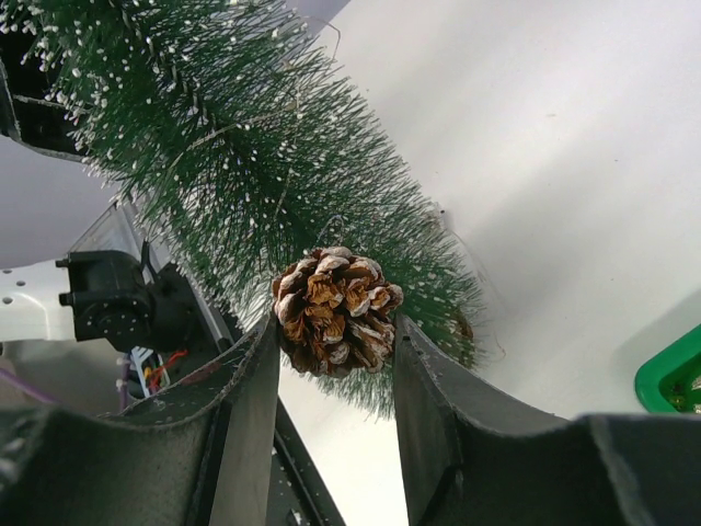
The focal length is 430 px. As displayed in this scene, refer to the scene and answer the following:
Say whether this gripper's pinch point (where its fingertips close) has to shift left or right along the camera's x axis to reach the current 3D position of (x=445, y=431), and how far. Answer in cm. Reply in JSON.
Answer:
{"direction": "right", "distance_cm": 1.8}

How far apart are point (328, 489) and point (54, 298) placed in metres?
0.301

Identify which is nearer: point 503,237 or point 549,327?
point 549,327

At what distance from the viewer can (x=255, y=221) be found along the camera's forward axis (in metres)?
0.170

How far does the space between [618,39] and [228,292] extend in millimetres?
434

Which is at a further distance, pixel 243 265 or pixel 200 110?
pixel 243 265

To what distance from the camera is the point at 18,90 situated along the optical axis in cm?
18.1

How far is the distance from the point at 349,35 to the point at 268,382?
58.9cm

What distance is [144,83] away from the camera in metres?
0.143

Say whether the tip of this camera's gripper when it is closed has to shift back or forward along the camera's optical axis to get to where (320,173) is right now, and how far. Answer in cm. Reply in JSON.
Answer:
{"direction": "forward", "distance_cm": 2.4}

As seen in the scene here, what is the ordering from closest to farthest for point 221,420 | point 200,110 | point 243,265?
point 221,420 < point 200,110 < point 243,265

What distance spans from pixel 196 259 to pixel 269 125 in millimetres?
61

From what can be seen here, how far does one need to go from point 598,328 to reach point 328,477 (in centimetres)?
26.0

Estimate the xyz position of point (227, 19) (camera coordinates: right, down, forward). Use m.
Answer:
(-0.041, -0.082, 0.140)

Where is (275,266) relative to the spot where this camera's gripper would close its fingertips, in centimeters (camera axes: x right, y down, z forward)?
(-2.8, -2.0, 3.1)

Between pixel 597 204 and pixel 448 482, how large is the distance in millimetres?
359

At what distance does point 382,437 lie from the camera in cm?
37.4

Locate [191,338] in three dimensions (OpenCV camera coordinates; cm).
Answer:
(-18.8, 8.4, 50.7)

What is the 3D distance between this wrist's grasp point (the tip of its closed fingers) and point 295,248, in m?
0.045

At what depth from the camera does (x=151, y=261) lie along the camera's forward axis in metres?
0.600

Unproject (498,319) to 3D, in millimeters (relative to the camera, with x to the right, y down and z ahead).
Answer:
(126, 45, 362)

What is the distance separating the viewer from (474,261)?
1.278 ft

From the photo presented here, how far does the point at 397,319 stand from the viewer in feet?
0.453

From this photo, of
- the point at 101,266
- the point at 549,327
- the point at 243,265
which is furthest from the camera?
the point at 101,266

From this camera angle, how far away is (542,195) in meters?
0.381

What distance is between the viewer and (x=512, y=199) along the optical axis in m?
0.392

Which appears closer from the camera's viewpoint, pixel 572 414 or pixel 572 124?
pixel 572 414
